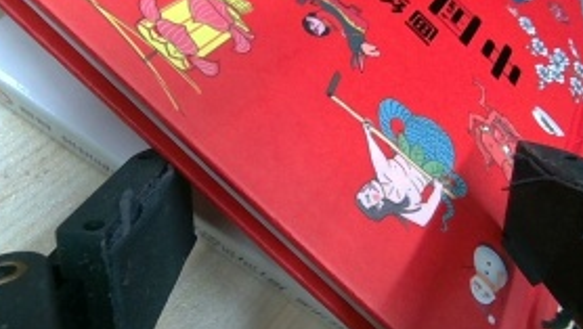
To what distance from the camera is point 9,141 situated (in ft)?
0.374

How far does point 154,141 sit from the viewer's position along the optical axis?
0.276 ft

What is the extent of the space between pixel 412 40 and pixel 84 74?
81 mm

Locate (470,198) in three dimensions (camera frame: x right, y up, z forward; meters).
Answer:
(0.040, -0.007, 0.100)

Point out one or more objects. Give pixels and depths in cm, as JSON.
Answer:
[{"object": "white book", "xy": [66, 105], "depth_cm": 11.0}]

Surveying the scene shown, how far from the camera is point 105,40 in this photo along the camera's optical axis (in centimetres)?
8.3

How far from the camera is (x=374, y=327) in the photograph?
0.084 meters

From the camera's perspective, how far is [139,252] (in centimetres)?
7.4

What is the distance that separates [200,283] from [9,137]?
0.195ft

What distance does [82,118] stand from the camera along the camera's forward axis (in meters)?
0.110

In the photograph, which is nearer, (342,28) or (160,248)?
(160,248)

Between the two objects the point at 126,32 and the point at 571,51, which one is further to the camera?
the point at 571,51

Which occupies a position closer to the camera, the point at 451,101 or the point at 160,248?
the point at 160,248

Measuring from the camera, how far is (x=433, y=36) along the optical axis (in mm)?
128

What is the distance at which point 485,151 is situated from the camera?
11.2 cm

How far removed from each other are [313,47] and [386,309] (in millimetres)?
57

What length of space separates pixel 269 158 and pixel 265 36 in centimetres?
2.8

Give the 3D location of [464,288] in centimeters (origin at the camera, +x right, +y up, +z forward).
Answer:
(3.5, -2.5, 9.1)
